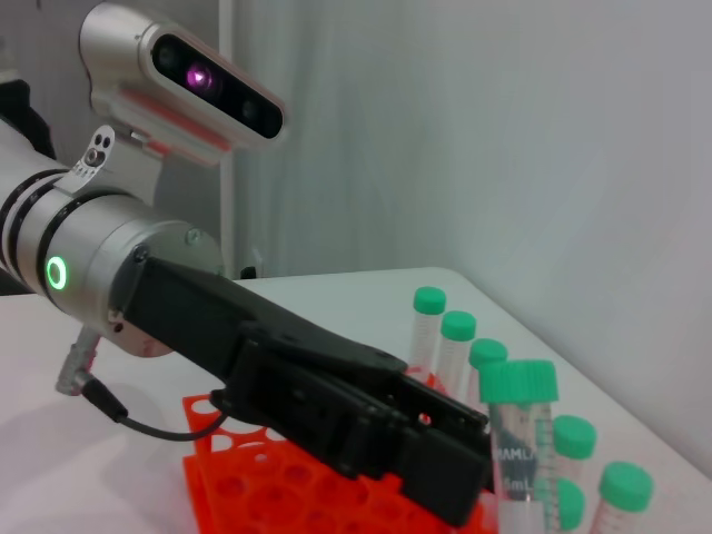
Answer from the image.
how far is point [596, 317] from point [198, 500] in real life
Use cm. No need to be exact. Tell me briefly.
The real-world distance between point [198, 500] and point [596, 317] is approximately 38 cm.

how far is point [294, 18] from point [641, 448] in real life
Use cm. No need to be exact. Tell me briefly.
The real-world distance between point [641, 448] and point [294, 18] is approximately 96 cm.

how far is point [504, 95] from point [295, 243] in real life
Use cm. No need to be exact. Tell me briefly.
The real-world distance between point [295, 243] and point [504, 95] is approximately 70 cm.

